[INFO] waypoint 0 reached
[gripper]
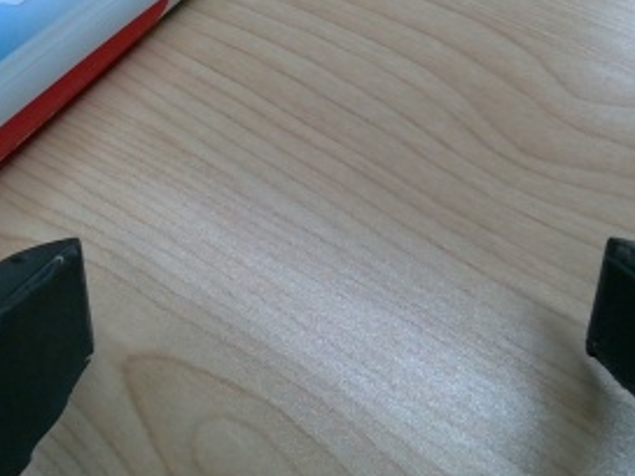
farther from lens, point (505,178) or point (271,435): Point (505,178)
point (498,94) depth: 14 centimeters
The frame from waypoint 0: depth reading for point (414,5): 15 centimeters
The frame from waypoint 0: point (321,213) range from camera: 12 centimeters
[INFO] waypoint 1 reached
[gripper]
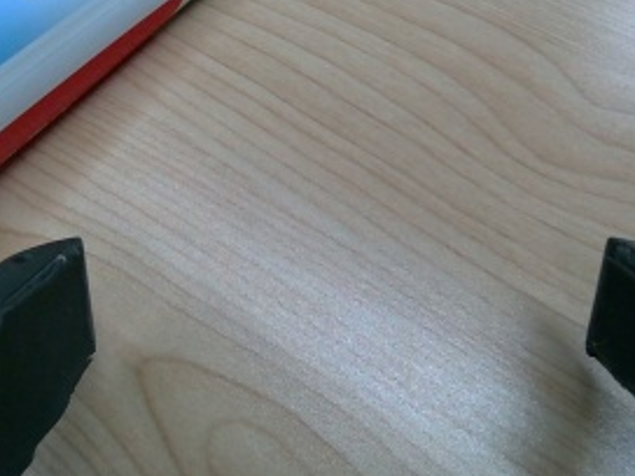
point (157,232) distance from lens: 12 centimeters
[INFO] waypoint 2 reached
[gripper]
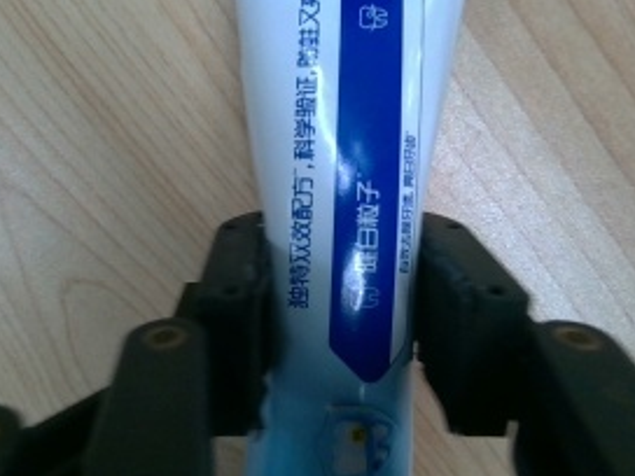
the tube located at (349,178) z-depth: 8 centimeters
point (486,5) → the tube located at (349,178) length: 7 centimeters
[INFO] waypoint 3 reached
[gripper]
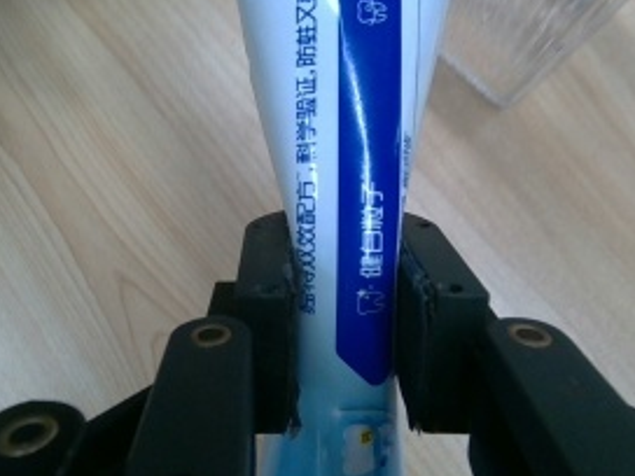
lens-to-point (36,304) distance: 21 centimeters
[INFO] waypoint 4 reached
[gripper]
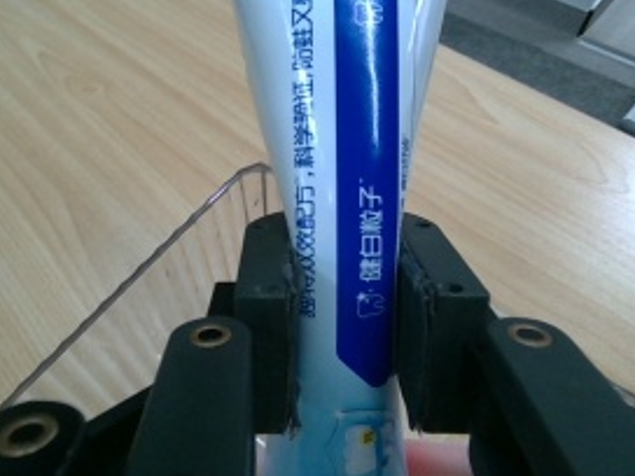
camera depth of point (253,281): 8 centimeters
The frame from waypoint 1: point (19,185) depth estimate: 12 centimeters
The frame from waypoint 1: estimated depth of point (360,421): 10 centimeters
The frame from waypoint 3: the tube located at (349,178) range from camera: 8 centimeters
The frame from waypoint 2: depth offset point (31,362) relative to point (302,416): 4 centimeters
